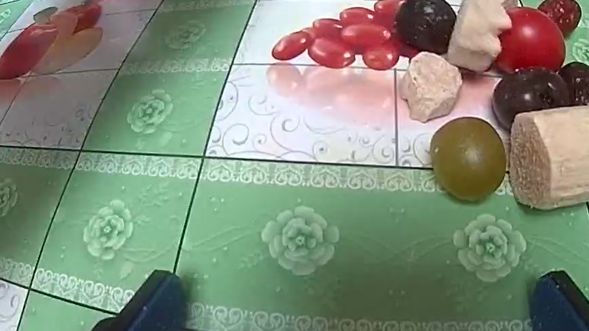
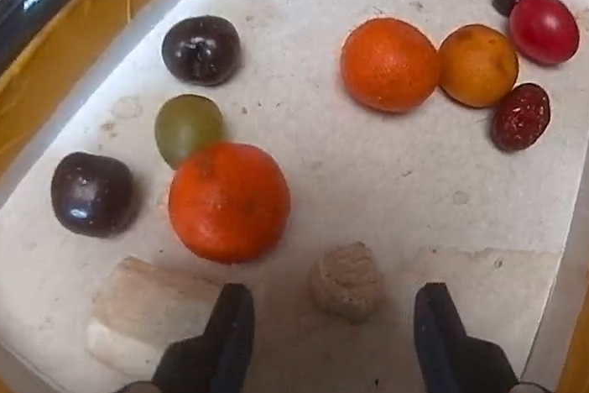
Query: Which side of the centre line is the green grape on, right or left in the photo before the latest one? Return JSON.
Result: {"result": "right"}
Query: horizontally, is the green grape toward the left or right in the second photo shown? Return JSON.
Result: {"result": "left"}
